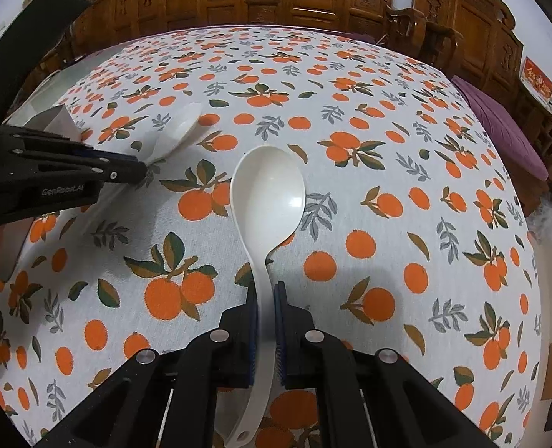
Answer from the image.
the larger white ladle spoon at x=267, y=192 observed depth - 15 centimetres.
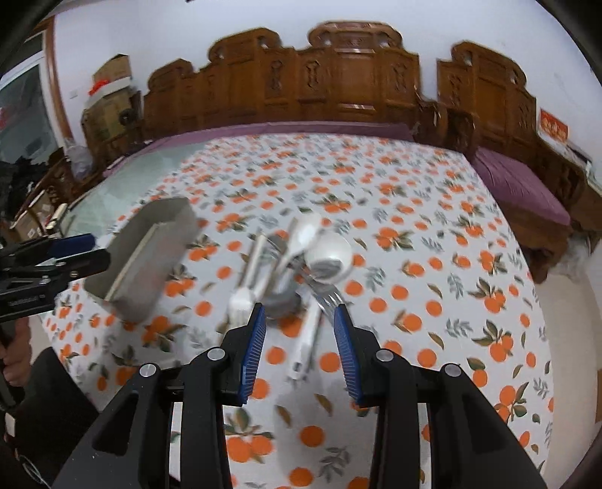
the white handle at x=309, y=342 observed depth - 20 centimetres.
